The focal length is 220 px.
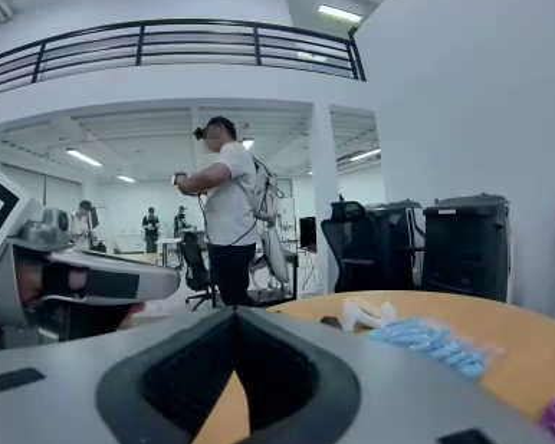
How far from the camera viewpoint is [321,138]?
2.52 metres

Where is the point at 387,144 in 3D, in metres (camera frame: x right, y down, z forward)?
(1.479, -0.986, 2.674)

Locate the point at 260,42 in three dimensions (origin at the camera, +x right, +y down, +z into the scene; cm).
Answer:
(-13.4, -234.8, 229.6)

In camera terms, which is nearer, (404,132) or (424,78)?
(424,78)

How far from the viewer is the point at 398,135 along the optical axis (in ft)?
8.08

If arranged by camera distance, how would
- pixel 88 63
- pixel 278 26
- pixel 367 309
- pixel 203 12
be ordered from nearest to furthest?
pixel 367 309 < pixel 88 63 < pixel 203 12 < pixel 278 26

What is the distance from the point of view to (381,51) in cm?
236.3

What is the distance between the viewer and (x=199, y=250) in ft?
8.93

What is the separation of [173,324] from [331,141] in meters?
2.78

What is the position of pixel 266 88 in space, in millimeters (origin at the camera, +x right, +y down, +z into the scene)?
(-84, -1544, 2238)

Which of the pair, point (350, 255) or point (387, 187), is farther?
point (387, 187)

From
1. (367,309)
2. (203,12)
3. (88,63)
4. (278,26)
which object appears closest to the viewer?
(367,309)

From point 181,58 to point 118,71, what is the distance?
755 mm

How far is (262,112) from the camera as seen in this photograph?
285.7 cm

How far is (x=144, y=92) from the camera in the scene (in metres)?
1.74

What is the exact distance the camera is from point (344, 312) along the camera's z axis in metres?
0.59

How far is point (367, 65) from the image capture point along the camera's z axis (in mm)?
2691

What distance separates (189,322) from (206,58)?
2903mm

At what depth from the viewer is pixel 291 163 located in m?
4.71

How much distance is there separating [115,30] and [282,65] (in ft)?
7.30

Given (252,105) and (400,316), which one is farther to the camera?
(252,105)

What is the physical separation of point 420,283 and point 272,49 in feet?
10.21

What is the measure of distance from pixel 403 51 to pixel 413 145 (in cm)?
118.2
